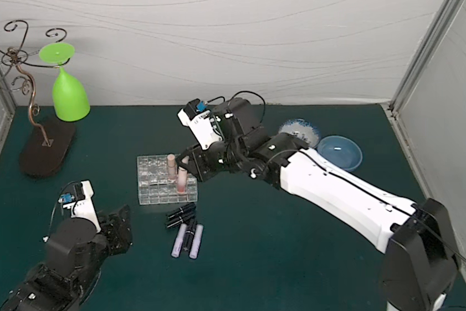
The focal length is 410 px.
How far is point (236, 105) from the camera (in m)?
0.66
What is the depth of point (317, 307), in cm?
85.0
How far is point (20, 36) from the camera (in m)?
0.94
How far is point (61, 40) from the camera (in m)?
0.92
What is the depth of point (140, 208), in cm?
102.8
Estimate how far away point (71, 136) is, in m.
1.14
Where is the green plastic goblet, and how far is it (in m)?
(70, 102), 0.936 m
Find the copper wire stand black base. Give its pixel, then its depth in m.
(43, 152), 1.111 m
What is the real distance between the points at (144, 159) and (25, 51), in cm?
37.8
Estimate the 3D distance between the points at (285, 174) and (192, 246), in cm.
40.6
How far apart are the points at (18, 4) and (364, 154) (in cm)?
96.3
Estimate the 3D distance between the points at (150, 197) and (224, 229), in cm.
20.3
